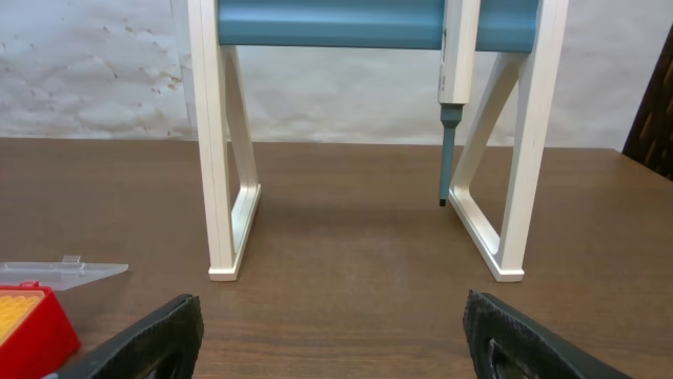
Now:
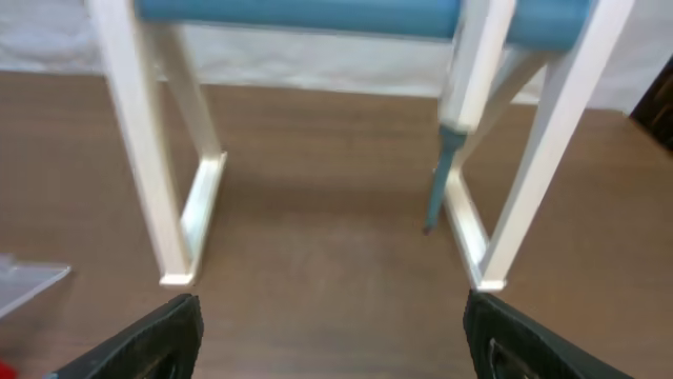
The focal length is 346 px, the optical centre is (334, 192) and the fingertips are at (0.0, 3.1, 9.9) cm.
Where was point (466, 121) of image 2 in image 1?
[461, 96]
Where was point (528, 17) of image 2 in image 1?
[491, 28]
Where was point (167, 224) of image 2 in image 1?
[223, 216]
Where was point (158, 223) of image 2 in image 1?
[214, 215]
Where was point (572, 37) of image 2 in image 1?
[530, 40]
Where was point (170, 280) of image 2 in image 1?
[218, 271]
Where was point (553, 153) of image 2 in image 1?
[536, 142]
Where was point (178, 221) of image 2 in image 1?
[230, 217]
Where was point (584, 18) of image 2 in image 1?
[535, 27]
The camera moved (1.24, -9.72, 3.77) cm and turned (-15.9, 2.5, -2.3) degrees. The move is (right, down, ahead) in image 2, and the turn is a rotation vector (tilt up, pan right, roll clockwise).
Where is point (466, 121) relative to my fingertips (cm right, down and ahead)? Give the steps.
In image 1: (461, 96)
Lens distortion: small
With the camera's turn undone = (461, 96) rotated by (15.9, -2.5, 2.3) degrees = (465, -11)
Shift in y = -11 - 121 = -132 px
Pixels from centre = -11 - 192 = -203 px
Depth = (focal length × move down - pixels from centre × move ahead) / shift = (346 × (-9.72) - (-203) × 3.77) / (-132) = (-3363.12 - (-765.31)) / (-132) = -2597.81 / (-132) = 19.7 cm
Right of the camera = (x - centre x) × depth / focal length = (466 - 334) × 19.7 / 346 = 7.5 cm
Down from the camera = (y - centre y) × depth / focal length = (121 - 192) × 19.7 / 346 = -4.0 cm
Offset = (right, down, depth) - fingertips = (7.5, -4.0, 19.7) - (0.0, 3.1, 9.9) = (7.5, -7.1, 9.8) cm
Between the fingers? no
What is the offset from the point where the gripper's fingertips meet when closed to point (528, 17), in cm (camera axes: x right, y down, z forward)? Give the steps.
In image 1: (491, 28)
Lens distortion: small
With the camera's turn undone = (491, 28) rotated by (15.9, -2.5, 2.3) degrees = (511, -98)
Shift in y = -98 - 17 = -115 px
Pixels from centre = -98 - 192 = -290 px
Depth = (focal length × move down - pixels from centre × move ahead) / shift = (346 × (-9.72) - (-290) × 3.77) / (-115) = (-3363.12 - (-1093.3)) / (-115) = -2269.82 / (-115) = 19.7 cm
Right of the camera ≈ 11.2 cm
Down from the camera ≈ -10.1 cm
Offset = (right, down, depth) - fingertips = (11.2, -10.1, 19.7) - (0.0, 3.1, 9.9) = (11.2, -13.2, 9.8) cm
Between the fingers? no
